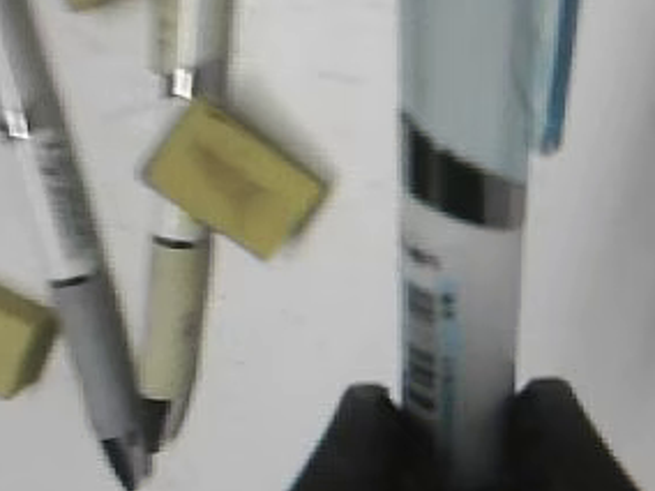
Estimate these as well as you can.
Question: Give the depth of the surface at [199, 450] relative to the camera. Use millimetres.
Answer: 278 mm

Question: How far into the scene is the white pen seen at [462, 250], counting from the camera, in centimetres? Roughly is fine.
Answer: 10 cm

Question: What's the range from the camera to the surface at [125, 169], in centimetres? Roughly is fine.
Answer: 26 cm

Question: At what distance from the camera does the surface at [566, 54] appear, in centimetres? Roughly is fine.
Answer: 23 cm

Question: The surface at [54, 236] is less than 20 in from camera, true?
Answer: yes

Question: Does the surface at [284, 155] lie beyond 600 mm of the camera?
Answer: no

